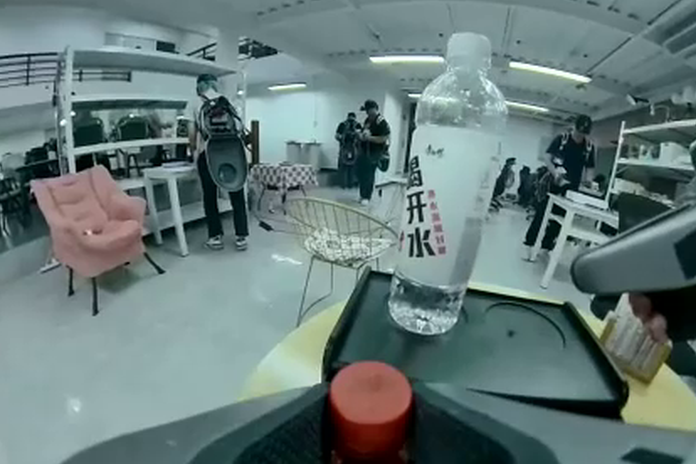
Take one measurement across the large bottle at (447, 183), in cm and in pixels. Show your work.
True size ≈ 4.6 cm
Opposite edges: (421, 179), (491, 190)
Size in the image = √((491 − 421)² + (190 − 179)²) = 71 px
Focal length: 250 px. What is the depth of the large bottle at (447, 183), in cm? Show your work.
Depth = focal length × true size / size in the image = 250 × 4.6 / 71 = 16.2 cm
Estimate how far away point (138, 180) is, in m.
2.019
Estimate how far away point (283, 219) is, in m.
3.172
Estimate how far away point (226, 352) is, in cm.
117.9
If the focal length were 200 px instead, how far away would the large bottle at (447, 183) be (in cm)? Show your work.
Depth = focal length × true size / size in the image = 200 × 4.6 / 71 = 13.0 cm
